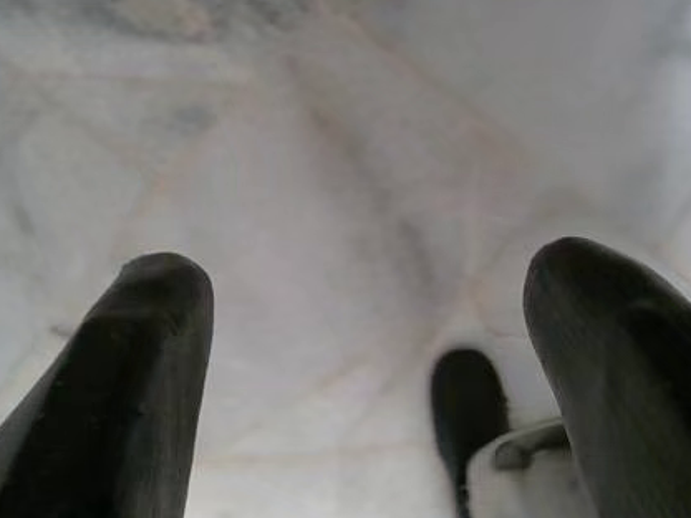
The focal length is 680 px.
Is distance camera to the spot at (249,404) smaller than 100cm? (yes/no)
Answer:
Yes.
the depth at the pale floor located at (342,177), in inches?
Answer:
26.2in.
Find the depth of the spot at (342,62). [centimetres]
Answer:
67.4cm.
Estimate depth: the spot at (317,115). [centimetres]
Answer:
67.2cm.
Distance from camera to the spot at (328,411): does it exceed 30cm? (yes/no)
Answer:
Yes.
